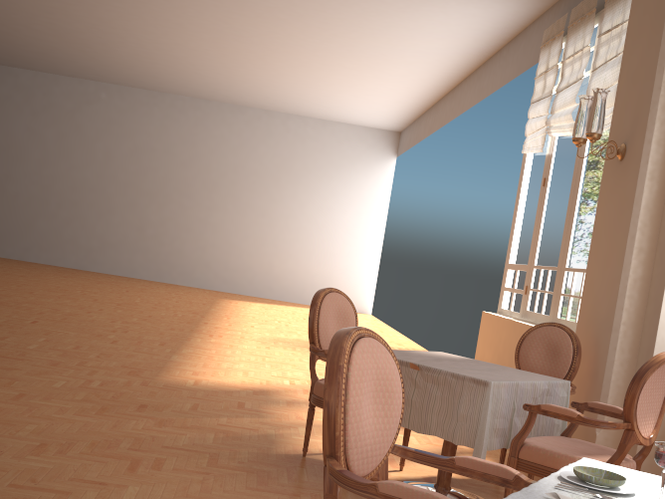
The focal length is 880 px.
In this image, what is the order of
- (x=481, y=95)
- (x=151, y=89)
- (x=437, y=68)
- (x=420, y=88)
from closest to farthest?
(x=481, y=95) → (x=437, y=68) → (x=420, y=88) → (x=151, y=89)

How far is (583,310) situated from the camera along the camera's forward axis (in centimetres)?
529

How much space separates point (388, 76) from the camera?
13787 millimetres

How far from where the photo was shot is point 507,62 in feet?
35.3

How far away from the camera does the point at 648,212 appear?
481 cm

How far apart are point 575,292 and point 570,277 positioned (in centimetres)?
20

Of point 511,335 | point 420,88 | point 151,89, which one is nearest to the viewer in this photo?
point 511,335

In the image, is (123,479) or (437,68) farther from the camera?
(437,68)

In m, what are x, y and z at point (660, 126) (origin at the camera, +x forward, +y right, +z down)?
(4.82, 1.76, -0.65)

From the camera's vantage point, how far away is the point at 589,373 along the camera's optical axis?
5.04 m

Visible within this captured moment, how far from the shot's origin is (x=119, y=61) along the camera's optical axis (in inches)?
631

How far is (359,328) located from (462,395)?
172cm

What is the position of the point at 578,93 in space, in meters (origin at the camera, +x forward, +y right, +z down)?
(7.65, 2.10, -1.33)

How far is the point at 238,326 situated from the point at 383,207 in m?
8.10

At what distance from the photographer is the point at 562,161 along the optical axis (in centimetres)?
776

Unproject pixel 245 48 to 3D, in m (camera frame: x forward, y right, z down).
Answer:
(13.39, -1.31, -3.02)

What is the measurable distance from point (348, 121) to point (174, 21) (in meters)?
6.92

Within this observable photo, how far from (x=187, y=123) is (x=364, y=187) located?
404cm

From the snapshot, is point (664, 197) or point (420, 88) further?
point (420, 88)

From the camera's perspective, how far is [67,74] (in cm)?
1839

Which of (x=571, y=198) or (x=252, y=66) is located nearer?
(x=571, y=198)

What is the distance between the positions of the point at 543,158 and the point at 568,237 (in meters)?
1.33

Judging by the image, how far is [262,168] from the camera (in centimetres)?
1902
